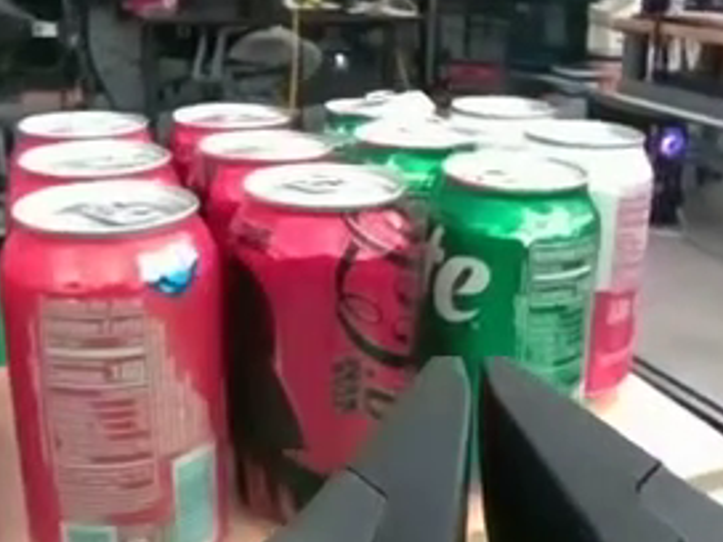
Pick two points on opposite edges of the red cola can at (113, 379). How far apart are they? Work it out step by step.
True size: about 6.1 cm
Endpoints: (11, 385), (220, 374)
Size in pixels = sqrt((220 - 11)^2 + (385 - 374)^2) = 209 px
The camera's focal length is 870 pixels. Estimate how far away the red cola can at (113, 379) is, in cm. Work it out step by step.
Distance from the camera = focal length * true size / size in pixels = 870 * 6.1 / 209 = 25.4 cm
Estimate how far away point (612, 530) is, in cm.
6.4
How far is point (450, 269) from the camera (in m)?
0.296
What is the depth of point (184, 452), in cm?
26.3
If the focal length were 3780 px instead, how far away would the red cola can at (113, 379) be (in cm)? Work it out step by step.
Distance from the camera = focal length * true size / size in pixels = 3780 * 6.1 / 209 = 110.3 cm
